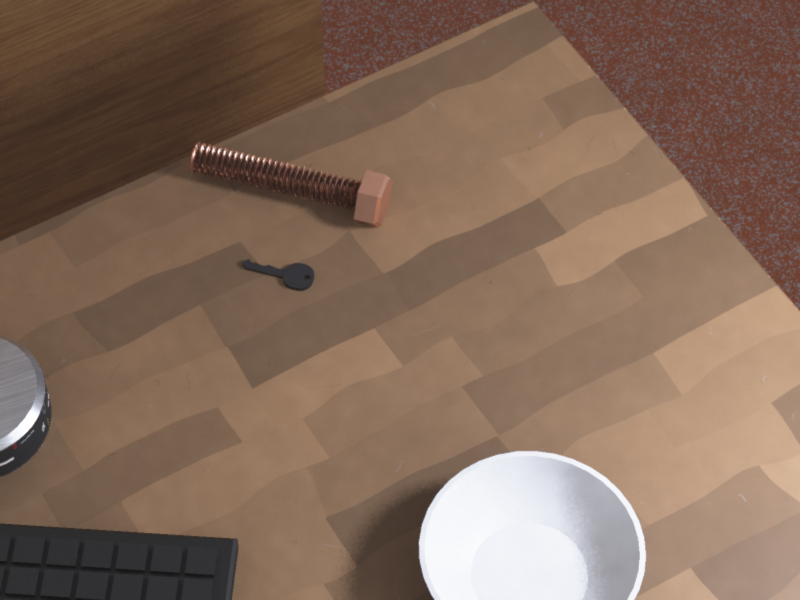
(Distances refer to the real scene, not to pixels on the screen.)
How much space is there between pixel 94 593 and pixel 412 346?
24.3 centimetres

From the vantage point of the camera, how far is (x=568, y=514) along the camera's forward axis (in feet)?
3.74

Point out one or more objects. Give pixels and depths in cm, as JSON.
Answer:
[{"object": "key", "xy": [288, 274], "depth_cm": 124.2}]

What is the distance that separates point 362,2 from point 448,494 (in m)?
1.51

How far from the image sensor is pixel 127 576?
1111 millimetres

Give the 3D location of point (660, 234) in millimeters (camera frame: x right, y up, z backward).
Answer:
(161, 40, -1265)

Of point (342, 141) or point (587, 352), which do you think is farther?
point (342, 141)

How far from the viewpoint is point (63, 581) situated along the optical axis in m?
1.11

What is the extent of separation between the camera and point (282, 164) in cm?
126.9

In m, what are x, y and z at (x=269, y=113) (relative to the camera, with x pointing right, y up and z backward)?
(-0.119, 0.170, -1.866)

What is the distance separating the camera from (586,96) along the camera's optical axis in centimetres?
132.8

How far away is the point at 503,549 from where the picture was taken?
1135 mm

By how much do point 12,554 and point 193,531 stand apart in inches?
3.94

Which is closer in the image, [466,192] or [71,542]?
[71,542]

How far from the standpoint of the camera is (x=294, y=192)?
4.142ft

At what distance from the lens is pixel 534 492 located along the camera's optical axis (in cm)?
114.4

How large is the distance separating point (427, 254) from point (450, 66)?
153 millimetres
